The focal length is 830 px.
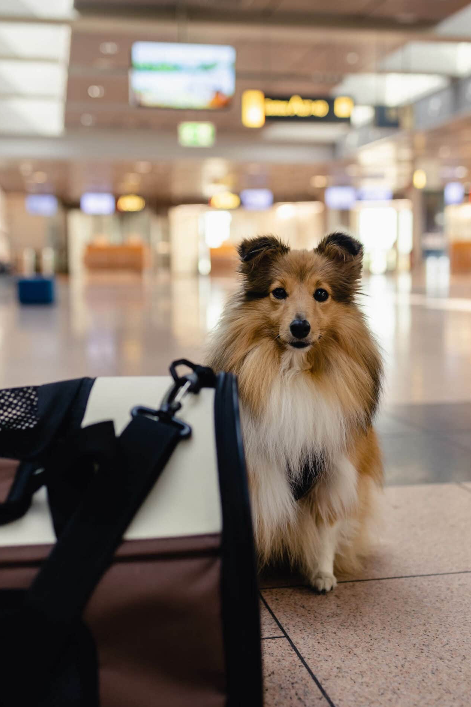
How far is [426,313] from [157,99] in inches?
216

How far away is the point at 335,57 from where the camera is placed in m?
16.3

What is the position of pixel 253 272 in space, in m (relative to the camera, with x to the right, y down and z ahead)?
(0.05, -0.22, 2.25)

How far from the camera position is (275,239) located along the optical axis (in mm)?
2208

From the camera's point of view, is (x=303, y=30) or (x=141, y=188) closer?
(x=303, y=30)

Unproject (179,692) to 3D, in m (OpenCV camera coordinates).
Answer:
(-0.09, 0.56, 1.37)

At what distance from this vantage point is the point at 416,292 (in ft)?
63.7

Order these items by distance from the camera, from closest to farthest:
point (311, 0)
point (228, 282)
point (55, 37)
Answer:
point (311, 0) → point (55, 37) → point (228, 282)

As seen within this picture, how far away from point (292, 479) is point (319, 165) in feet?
92.5

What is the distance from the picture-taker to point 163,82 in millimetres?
13273

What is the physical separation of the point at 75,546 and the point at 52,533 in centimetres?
6

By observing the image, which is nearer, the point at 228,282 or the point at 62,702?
the point at 62,702

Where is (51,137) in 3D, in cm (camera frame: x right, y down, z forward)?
(-592, -694, 2684)

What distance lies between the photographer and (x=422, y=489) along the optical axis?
3352 millimetres

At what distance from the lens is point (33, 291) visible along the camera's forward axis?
1546 cm

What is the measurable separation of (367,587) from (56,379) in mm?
3870

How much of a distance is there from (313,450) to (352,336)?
0.32 m

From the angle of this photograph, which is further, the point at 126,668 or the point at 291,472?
the point at 291,472

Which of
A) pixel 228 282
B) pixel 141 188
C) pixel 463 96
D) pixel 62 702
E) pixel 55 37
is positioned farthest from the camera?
pixel 141 188

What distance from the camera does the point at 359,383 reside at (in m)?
2.19

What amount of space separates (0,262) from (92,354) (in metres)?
21.9

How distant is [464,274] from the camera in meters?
32.8

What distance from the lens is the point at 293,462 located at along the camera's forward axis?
6.99 feet
